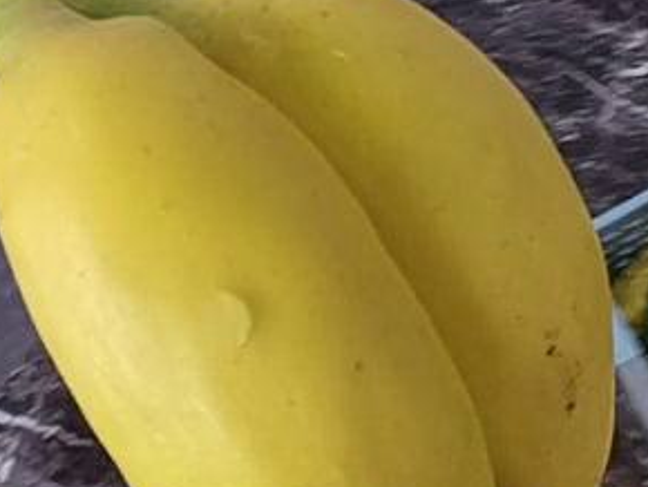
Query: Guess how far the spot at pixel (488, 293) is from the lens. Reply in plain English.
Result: It's roughly 8.5 cm from the lens.
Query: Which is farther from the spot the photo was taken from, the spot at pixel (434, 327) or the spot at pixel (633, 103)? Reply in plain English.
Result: It would be the spot at pixel (633, 103).
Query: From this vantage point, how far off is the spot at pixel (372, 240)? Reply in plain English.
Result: Roughly 7.2 cm from the viewpoint.
